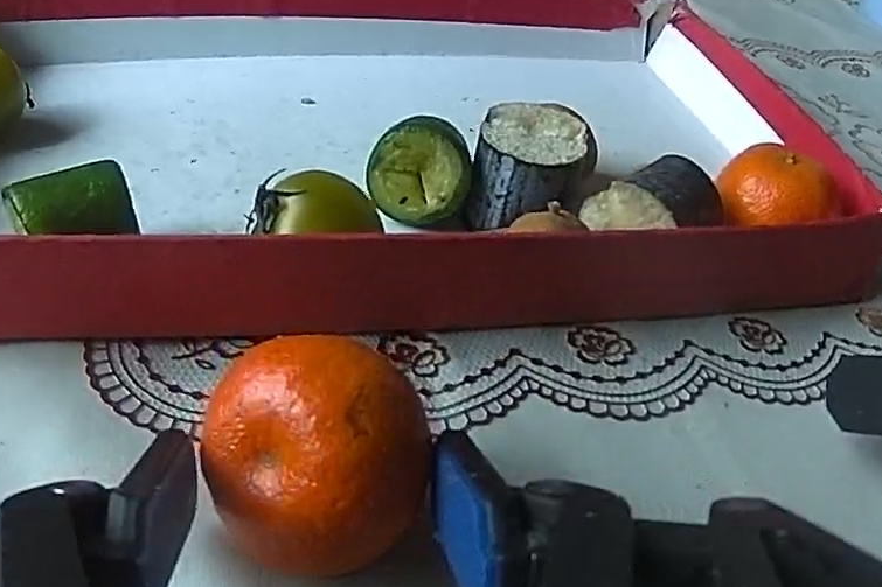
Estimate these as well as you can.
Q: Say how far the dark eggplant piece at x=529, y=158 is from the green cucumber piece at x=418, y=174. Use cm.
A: 3.3
